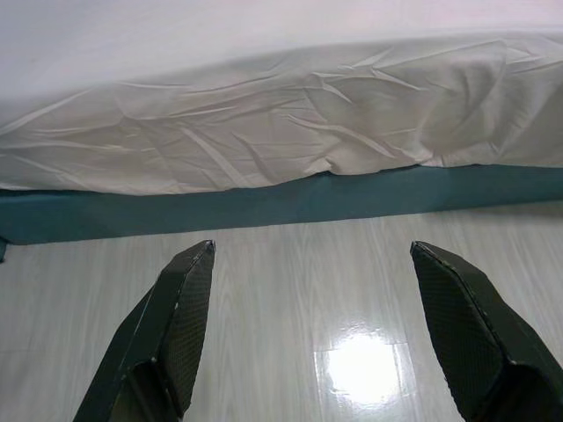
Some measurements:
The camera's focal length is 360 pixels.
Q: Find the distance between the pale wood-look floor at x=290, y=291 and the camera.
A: About 0.758 m.
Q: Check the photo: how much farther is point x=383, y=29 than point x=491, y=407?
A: About 0.379 m.
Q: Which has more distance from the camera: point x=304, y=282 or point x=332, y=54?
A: Point x=304, y=282.
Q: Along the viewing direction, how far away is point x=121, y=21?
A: About 0.514 m.
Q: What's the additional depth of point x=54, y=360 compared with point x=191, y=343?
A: About 0.627 m.
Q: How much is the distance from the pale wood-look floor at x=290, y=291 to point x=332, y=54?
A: About 0.484 m.
